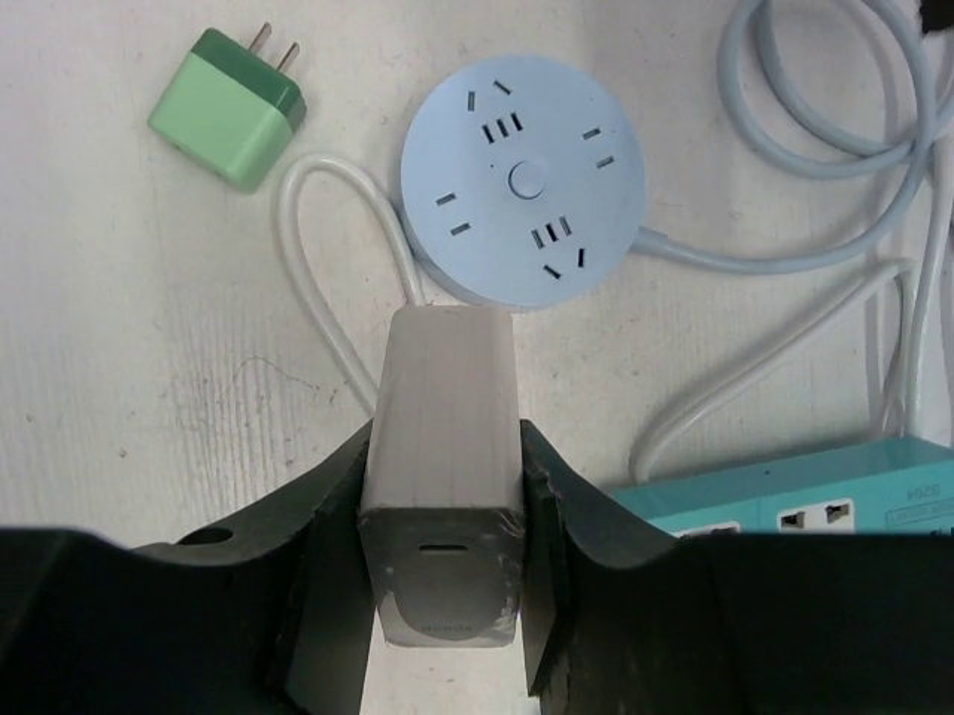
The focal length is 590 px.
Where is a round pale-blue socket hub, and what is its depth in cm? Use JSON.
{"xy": [520, 179], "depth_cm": 22.9}
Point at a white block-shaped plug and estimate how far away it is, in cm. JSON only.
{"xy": [447, 389], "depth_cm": 11.6}
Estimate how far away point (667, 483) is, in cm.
25.0
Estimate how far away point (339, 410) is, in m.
0.249
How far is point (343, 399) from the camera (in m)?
0.249
